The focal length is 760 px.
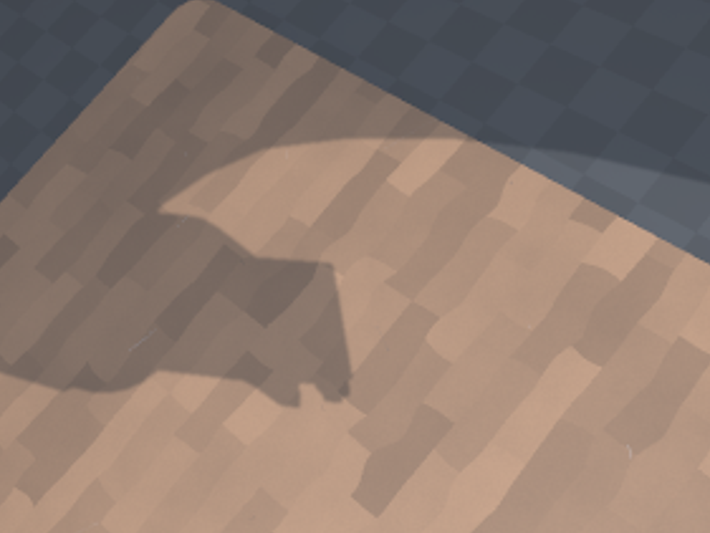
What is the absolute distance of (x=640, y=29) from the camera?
0.256m

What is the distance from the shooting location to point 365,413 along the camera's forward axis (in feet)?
0.706

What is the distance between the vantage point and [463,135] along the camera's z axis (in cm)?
24.8

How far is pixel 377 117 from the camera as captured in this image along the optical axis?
25.5 cm

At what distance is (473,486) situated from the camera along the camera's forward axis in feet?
0.668

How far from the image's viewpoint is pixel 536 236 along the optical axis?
231 mm

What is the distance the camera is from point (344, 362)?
0.729 feet

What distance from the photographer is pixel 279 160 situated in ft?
0.833

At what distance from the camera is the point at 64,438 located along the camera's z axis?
22.4 centimetres
